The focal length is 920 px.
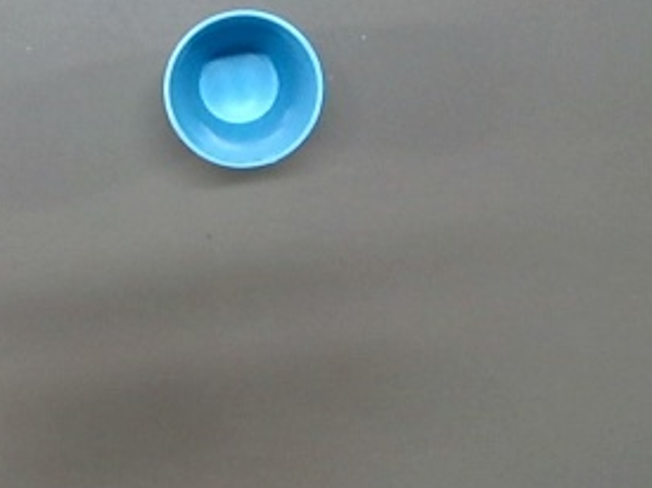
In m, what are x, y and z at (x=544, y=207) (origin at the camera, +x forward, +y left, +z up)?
(0.603, -0.133, 0.024)

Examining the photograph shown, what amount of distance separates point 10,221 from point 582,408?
0.39m

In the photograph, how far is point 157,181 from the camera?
0.56 metres

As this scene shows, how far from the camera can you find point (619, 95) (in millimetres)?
596

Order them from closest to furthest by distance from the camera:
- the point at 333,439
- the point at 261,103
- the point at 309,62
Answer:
the point at 309,62 < the point at 261,103 < the point at 333,439

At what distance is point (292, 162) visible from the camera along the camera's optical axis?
57.4 cm

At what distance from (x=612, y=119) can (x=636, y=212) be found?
0.06 meters

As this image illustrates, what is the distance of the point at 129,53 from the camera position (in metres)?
0.55

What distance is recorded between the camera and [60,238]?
56.2cm

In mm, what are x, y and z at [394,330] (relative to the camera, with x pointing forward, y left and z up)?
(605, -41, -54)

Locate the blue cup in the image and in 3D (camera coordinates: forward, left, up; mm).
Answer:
(245, 91), at (563, 50, 94)

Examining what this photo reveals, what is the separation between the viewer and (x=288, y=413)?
23.86 inches

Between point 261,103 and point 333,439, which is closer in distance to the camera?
point 261,103

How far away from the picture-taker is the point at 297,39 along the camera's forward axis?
0.51m

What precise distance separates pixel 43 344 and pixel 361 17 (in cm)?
28.6

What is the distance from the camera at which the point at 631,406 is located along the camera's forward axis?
0.64 metres

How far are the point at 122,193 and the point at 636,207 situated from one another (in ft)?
1.05
